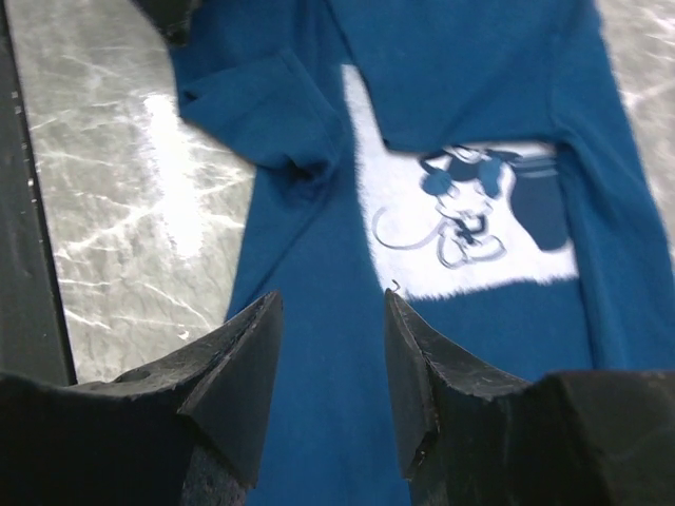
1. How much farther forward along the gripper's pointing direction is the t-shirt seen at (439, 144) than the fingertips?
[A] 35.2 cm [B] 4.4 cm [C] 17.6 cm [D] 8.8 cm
C
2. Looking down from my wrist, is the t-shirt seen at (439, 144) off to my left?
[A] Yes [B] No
B
